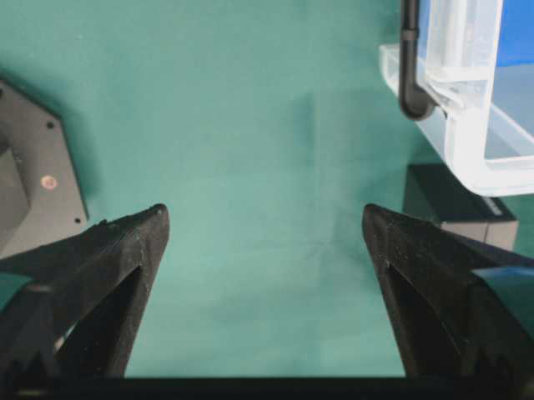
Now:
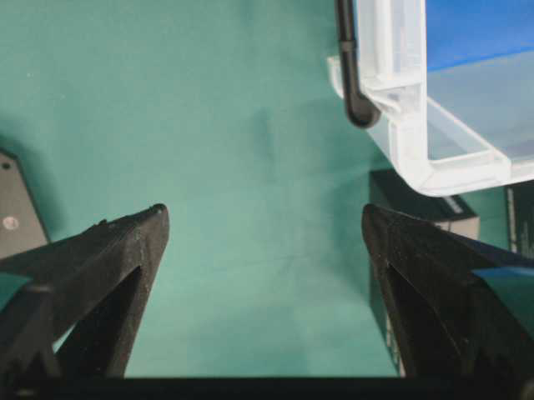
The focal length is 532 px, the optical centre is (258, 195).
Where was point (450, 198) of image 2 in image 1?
[490, 200]
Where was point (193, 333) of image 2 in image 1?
[213, 308]
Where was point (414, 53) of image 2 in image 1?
[484, 48]
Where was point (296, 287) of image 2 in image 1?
[321, 273]
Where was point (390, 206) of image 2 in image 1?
[428, 202]
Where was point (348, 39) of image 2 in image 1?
[411, 28]
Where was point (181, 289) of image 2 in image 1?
[207, 264]
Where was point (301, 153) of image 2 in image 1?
[342, 140]
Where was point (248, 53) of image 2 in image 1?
[300, 34]
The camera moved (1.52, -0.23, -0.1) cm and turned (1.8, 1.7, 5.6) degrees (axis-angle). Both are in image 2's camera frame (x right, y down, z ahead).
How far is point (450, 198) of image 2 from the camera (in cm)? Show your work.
Same point in image 1: (490, 200)
Lens distortion: small
Corrected for the turn = (490, 200) rotated by (-1.8, -1.7, -5.6) degrees = (472, 195)
Shift in x = 472 - 450 = 22 px
Pixels from centre = 472 - 258 = 214 px
Depth = (focal length * move right - pixels from centre * move ahead) / shift = (532 * 1.52 - 214 * (-0.1)) / 22 = (808.64 - (-21.4)) / 22 = 830.04 / 22 = 37.7 cm
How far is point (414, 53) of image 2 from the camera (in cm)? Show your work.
Same point in image 1: (484, 48)
Lens distortion: small
Corrected for the turn = (484, 48) rotated by (-1.8, -1.7, -5.6) degrees = (450, 47)
Shift in x = 450 - 414 = 36 px
Pixels from centre = 450 - 258 = 192 px
Depth = (focal length * move right - pixels from centre * move ahead) / shift = (532 * 1.52 - 192 * (-0.1)) / 36 = (808.64 - (-19.2)) / 36 = 827.84 / 36 = 23.0 cm
